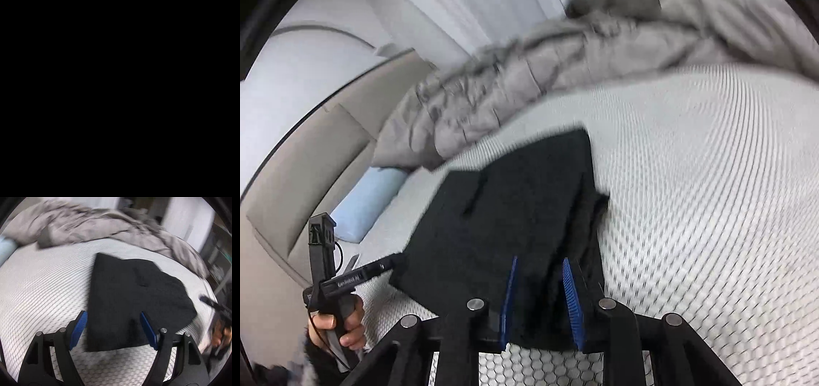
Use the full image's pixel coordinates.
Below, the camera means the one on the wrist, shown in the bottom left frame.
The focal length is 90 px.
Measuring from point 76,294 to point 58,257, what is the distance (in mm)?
228

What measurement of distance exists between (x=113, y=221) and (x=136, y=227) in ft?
0.666

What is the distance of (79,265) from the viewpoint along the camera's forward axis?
290mm

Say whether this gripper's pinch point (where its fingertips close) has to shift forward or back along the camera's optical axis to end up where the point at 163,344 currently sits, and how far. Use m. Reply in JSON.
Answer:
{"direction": "back", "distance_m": 0.076}

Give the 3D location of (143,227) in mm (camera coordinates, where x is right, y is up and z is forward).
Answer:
(252, 520, 595)

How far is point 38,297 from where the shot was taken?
0.535 feet

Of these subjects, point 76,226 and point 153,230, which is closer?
point 76,226

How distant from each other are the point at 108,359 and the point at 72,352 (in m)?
0.062

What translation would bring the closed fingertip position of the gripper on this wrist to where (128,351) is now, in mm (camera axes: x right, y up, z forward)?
(27, -78, 2)

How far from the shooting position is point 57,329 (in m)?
0.132

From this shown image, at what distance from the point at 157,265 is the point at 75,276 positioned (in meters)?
0.434

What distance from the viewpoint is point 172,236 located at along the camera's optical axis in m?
0.569

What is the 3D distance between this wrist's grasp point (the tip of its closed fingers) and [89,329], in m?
0.052

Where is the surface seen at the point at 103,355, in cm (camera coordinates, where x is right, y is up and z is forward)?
(-1.8, -11.3, 11.9)

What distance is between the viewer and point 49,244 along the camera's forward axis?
13.10 inches

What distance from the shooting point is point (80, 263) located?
0.297 m

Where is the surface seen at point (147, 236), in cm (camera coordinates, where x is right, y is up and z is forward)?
(27.6, 42.4, 59.3)

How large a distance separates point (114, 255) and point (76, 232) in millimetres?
272

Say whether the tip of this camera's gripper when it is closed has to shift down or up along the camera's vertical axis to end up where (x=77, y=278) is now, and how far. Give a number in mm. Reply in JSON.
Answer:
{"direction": "up", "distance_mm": 65}

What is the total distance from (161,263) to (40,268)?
2.079 feet

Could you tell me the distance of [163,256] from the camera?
62.4 centimetres

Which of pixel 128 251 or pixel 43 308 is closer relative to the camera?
pixel 43 308

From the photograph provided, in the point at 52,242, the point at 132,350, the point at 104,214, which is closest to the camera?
the point at 132,350

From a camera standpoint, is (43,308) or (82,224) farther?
(82,224)

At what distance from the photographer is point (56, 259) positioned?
29.0 cm

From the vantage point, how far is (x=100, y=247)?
44.3 centimetres

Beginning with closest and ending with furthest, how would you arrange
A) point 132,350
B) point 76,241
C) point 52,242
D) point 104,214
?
point 132,350, point 52,242, point 76,241, point 104,214
